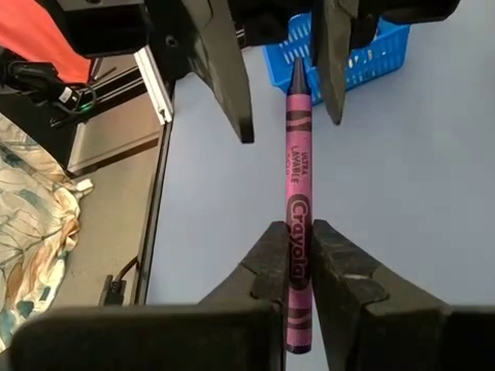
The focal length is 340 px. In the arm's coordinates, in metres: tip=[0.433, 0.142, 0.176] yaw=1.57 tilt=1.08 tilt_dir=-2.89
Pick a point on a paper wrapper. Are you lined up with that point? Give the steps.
Paper wrapper: pixel (297, 232)
Spot straight below the gripper: (393, 351)
Offset right in the picture ≈ 0.002 m
Offset up in the picture ≈ -0.001 m
Picture right, in the arm's axes = (cos(yaw), sin(yaw)) = (cos(1.57), sin(1.57)) = (0.001, 1.000)
Picture up, in the arm's axes = (-sin(yaw), cos(yaw)) = (-1.000, 0.001)
Move = offset right × picture right + offset up × picture up = 0.002 × (0.001, 1.000) + (-0.001) × (-1.000, 0.001) = (0.001, 0.002) m
Target = tip + move = (0.433, 0.142) + (0.001, 0.002) = (0.434, 0.144) m
Length of the move = √(0.001² + 0.002²) = 0.002 m
Lined up (within 0.02 m)? 0.002 < 0.02, so yes
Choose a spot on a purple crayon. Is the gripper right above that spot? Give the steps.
Purple crayon: pixel (295, 155)
Spot straight below the gripper: (393, 351)
Offset right in the picture ≈ 0.008 m (measured parallel to the ground, though from here the point appears left of the landing spot)
Offset up in the picture ≈ 0.018 m
Picture right, in the arm's axes = (cos(yaw), sin(yaw)) = (cos(1.57), sin(1.57)) = (0.001, 1.000)
Picture up, in the arm's axes = (-sin(yaw), cos(yaw)) = (-1.000, 0.001)
Move = offset right × picture right + offset up × picture up = 0.008 × (0.001, 1.000) + 0.018 × (-1.000, 0.001) = (-0.018, 0.008) m
Target = tip + move = (0.433, 0.142) + (-0.018, 0.008) = (0.415, 0.150) m
Length of the move = √((-0.018)² + 0.008²) = 0.01970 m
Lined up (within 0.02 m)? 0.01970 < 0.02, so yes
